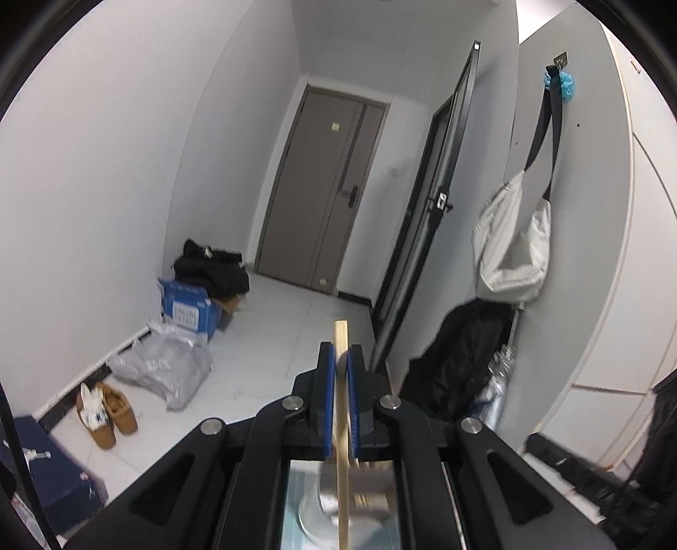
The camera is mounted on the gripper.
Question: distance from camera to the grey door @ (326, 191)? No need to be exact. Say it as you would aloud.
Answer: two hundred thirty-three centimetres

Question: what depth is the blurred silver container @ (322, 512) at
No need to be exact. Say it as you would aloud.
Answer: twenty centimetres

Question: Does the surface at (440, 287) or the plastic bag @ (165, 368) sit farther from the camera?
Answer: the surface at (440, 287)

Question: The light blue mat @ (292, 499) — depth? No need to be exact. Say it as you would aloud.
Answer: twenty-nine centimetres

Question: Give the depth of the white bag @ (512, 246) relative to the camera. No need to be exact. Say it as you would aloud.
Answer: fifty centimetres

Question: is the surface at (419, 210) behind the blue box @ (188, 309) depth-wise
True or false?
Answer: true

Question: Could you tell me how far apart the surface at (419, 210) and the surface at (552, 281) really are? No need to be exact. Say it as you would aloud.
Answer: one hundred sixty-three centimetres

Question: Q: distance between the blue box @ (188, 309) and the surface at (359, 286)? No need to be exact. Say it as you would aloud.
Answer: one hundred seventy-three centimetres

